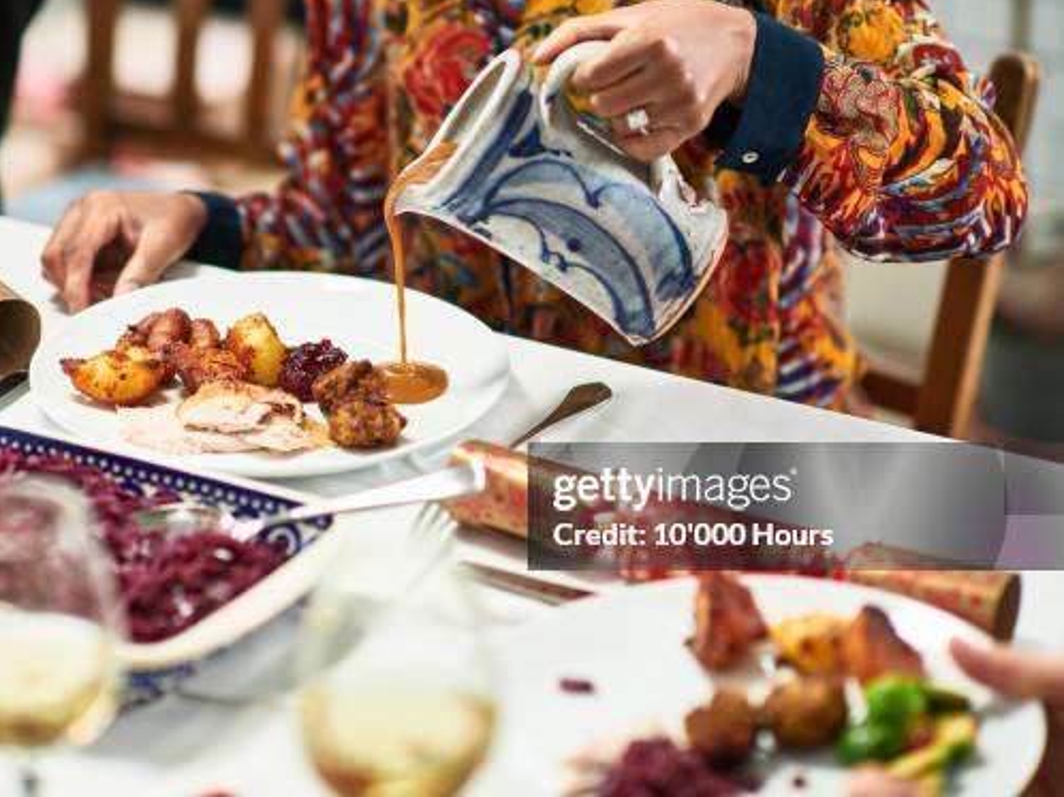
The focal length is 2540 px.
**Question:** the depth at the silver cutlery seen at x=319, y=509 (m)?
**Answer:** 1.3

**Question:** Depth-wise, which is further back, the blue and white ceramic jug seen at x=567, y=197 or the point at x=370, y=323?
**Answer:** point at x=370, y=323

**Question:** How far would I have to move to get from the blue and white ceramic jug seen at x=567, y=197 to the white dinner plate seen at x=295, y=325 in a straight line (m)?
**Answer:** 0.3

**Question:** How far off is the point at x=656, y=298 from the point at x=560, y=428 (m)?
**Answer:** 0.1

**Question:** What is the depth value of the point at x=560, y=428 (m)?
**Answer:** 1.5

